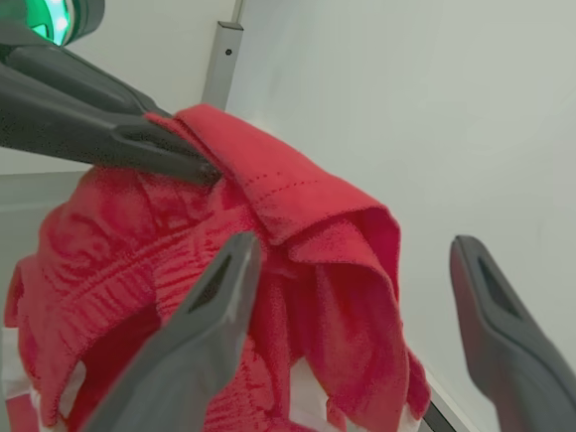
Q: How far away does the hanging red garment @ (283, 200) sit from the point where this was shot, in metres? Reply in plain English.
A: In camera coordinates, the hanging red garment @ (283, 200) has a depth of 0.113 metres.
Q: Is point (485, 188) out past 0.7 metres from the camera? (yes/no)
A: no
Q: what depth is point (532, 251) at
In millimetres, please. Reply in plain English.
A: From the viewpoint of this photo, point (532, 251) is 436 millimetres away.
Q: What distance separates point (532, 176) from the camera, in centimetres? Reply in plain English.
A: Point (532, 176) appears at a camera distance of 43.0 centimetres.
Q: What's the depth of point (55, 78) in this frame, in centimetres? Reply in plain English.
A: Point (55, 78) lies at roughly 14.7 centimetres from the camera.
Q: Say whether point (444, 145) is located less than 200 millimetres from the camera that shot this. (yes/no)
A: no
